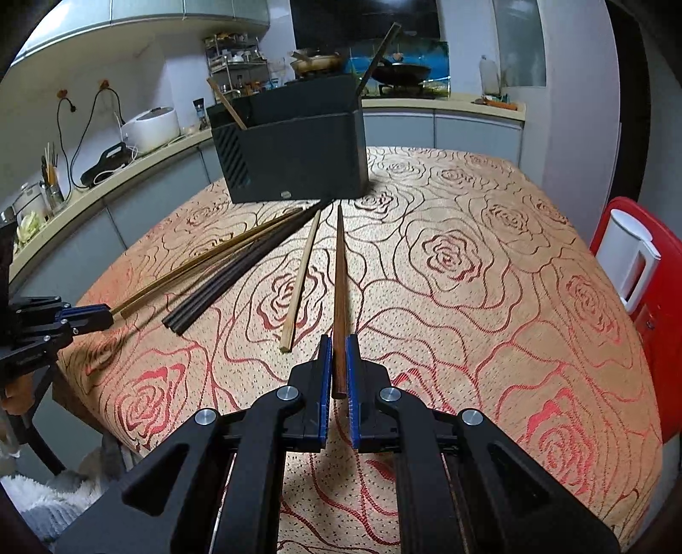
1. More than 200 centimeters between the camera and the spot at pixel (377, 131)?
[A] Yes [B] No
[B] No
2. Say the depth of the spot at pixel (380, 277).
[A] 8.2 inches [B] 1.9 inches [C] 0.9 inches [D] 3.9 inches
[A] 8.2 inches
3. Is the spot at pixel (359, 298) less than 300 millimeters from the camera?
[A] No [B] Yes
[B] Yes
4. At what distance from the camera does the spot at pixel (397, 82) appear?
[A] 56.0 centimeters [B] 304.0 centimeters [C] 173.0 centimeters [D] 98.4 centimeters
[D] 98.4 centimeters
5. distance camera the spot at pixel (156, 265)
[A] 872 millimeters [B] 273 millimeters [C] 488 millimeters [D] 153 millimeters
[B] 273 millimeters
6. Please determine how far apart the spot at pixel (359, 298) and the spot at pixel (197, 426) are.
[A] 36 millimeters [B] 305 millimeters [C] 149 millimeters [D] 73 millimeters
[C] 149 millimeters
